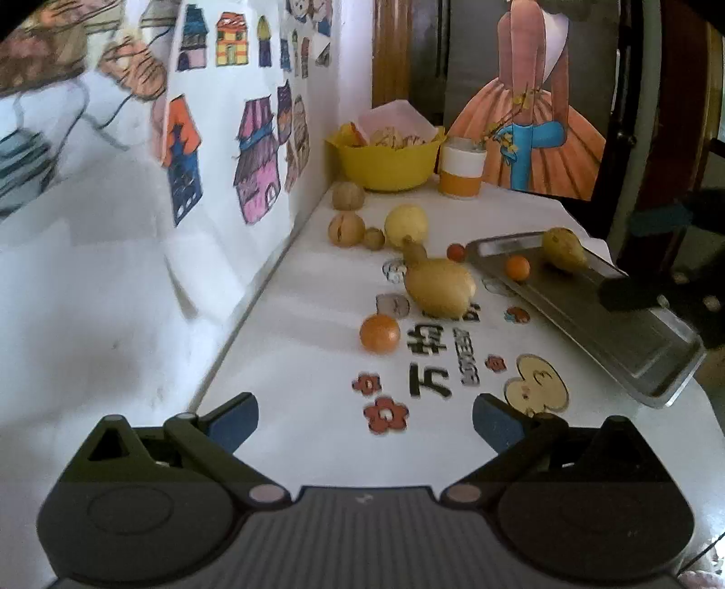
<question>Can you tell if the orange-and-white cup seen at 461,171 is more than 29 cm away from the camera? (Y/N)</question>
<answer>Y</answer>
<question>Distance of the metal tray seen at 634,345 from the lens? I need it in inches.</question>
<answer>Its depth is about 10.6 in.</answer>
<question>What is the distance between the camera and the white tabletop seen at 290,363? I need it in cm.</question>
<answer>25.7 cm from the camera.</answer>
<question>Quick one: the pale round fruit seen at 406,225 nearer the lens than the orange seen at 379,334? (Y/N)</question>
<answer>N</answer>
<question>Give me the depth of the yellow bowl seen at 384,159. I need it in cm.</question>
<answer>Maybe 49.3 cm.</answer>
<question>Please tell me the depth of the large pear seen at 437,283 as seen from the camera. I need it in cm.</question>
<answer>Roughly 27.7 cm.</answer>
